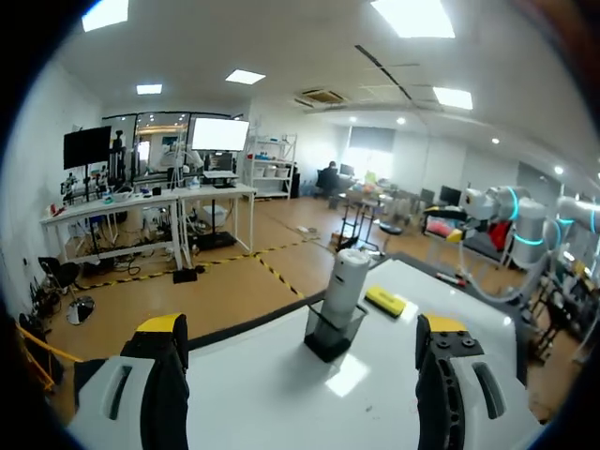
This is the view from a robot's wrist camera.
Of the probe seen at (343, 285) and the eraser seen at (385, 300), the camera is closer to the probe.
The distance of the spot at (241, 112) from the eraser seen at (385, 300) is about 5.4 metres.
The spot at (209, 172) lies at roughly 1.9 metres from the camera.
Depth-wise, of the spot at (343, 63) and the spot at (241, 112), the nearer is the spot at (343, 63).
